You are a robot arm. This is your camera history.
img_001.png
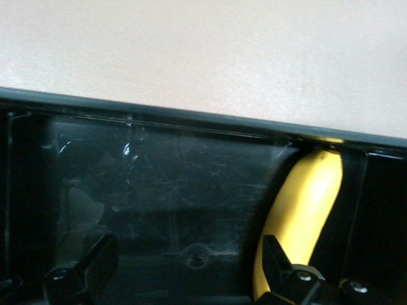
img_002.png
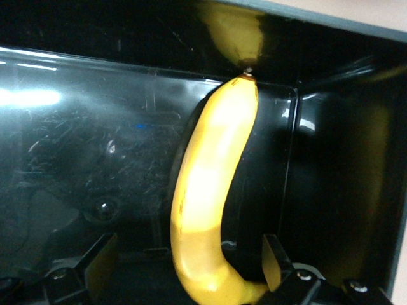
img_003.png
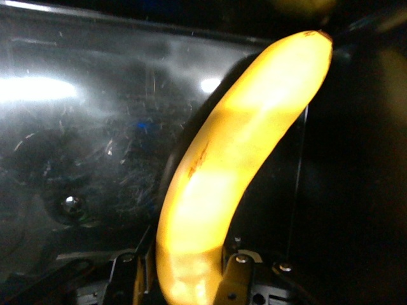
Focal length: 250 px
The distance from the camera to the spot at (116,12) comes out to 134 mm.
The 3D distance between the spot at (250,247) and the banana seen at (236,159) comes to 86 mm.
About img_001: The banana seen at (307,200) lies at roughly 187 mm from the camera.
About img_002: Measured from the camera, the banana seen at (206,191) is 165 mm away.
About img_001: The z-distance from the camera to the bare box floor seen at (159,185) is 200 mm.
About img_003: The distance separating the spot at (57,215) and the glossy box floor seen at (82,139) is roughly 49 mm.
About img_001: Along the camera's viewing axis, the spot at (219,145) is 204 mm out.
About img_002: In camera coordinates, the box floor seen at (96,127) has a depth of 179 mm.
